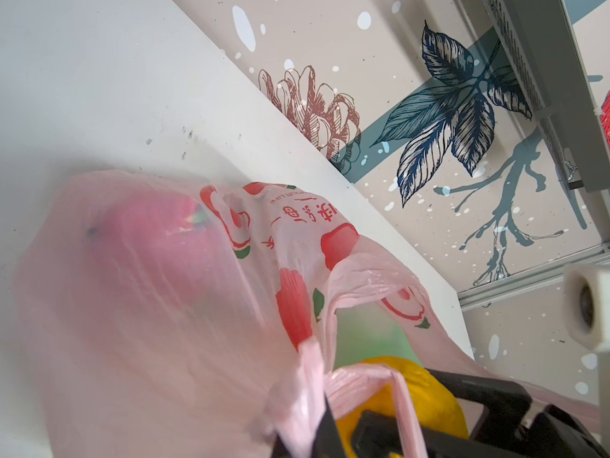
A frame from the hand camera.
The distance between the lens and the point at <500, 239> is 831 mm.
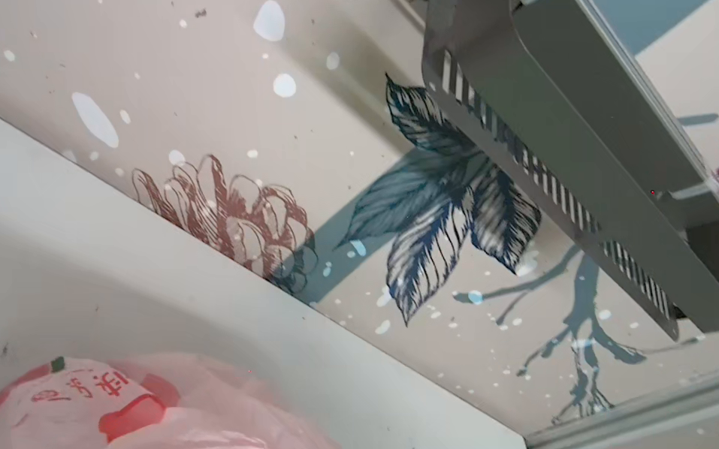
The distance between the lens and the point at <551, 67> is 468 mm.
